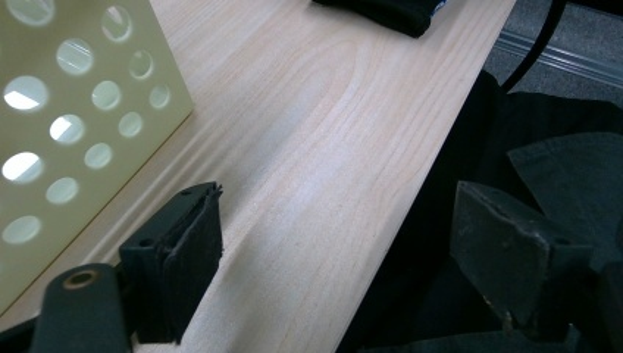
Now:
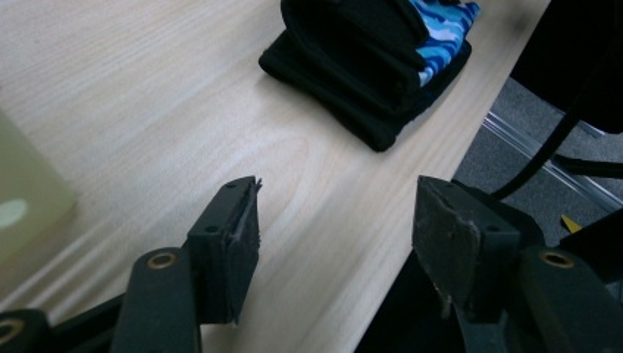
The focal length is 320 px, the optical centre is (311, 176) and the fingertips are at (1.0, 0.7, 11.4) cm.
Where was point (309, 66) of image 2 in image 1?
out of view
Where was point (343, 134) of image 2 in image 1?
[383, 31]
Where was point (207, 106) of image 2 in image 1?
[269, 35]
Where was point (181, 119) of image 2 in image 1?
[252, 47]
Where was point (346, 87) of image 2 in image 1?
out of view
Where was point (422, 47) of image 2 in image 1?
out of view
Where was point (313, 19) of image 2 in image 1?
out of view
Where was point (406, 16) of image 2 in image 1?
out of view
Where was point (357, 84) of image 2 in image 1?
out of view
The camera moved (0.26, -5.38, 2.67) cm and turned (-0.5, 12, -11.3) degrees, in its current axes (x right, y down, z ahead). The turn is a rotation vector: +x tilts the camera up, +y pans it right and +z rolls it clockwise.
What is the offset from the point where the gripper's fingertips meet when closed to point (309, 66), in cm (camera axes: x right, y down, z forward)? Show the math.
In image 1: out of view, so can't triangulate
Depth ≈ 14.6 cm
Right of the camera = (x - centre x) * depth / focal length = (309 - 311) * 14.6 / 320 = -0.1 cm
Down from the camera = (y - centre y) * depth / focal length = (66 - 176) * 14.6 / 320 = -5.0 cm
Offset = (right, down, depth) - fingertips = (-0.1, -5.0, 14.6) - (1.0, 0.7, 11.4) = (-1.1, -5.7, 3.2) cm
Would closing now pinch that exact spot? no
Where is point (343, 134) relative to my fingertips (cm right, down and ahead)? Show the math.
In image 1: (383, 31)
Lens distortion: small
Corrected for the turn = (383, 31) rotated by (0.5, -12, 11.3) degrees = (342, 42)
Disparity in y = 42 - 134 = -92 px
Pixels from centre = 42 - 176 = -134 px
Depth = (focal length * move down - pixels from centre * move ahead) / disparity = (320 * (-5.38) - (-134) * 2.67) / (-92) = (-1721.6 - (-357.78)) / (-92) = -1363.82 / (-92) = 14.8 cm
Right of the camera = (x - centre x) * depth / focal length = (343 - 311) * 14.8 / 320 = 1.5 cm
Down from the camera = (y - centre y) * depth / focal length = (134 - 176) * 14.8 / 320 = -1.9 cm
Offset = (right, down, depth) - fingertips = (1.5, -1.9, 14.8) - (1.0, 0.7, 11.4) = (0.5, -2.6, 3.4) cm
Would closing now pinch that exact spot? no
